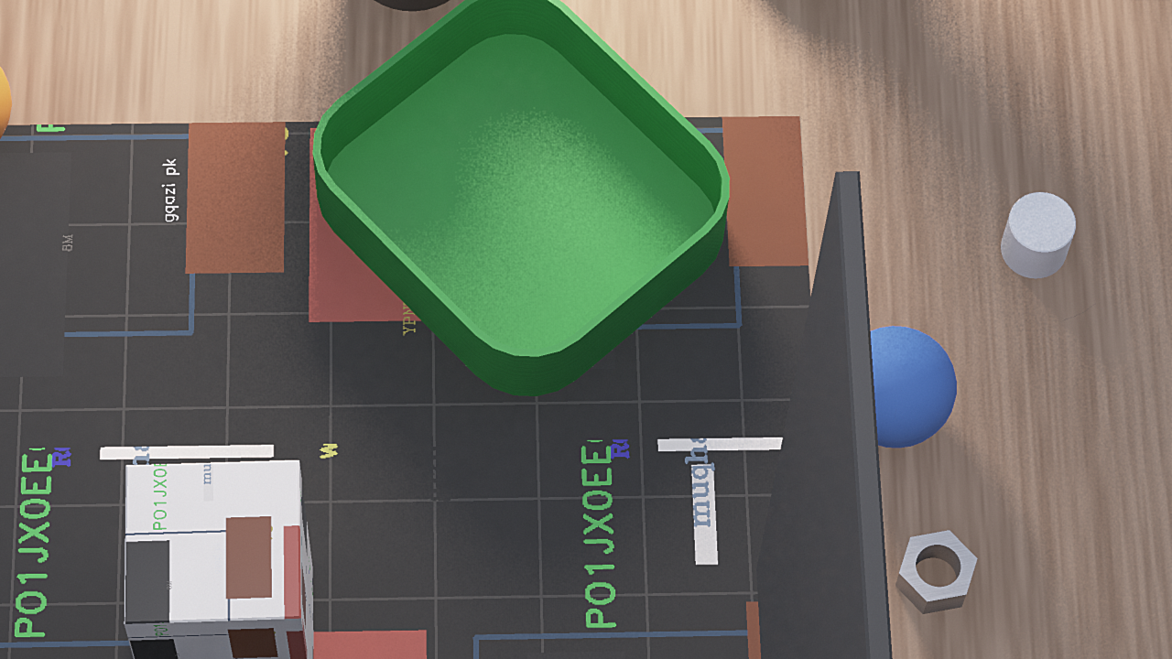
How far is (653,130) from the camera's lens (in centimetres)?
169.1

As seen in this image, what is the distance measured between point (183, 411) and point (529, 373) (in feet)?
0.54

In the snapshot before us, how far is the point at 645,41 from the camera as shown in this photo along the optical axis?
1.73 m

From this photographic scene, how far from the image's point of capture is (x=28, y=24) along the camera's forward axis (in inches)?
67.89

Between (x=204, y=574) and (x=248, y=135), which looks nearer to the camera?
(x=204, y=574)

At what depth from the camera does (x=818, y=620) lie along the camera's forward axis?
1231 mm

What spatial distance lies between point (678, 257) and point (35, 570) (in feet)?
1.08

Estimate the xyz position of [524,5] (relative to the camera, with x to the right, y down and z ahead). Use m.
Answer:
(-0.030, -0.158, 1.699)

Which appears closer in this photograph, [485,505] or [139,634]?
[139,634]

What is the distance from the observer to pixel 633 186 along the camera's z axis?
1.69 m

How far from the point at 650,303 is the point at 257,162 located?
207 millimetres

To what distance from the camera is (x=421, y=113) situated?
170.6 centimetres

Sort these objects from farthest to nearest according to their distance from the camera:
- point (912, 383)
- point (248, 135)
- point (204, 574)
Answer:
point (248, 135), point (912, 383), point (204, 574)

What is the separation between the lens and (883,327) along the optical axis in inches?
65.65

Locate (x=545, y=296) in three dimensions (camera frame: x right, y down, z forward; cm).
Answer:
(-1.9, -1.6, 166.6)

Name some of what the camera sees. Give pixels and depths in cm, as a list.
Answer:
- cylinder [1037,234]: 165.7 cm
- box [218,561]: 147.0 cm

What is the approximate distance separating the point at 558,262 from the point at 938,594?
246 mm

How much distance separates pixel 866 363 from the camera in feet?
3.69
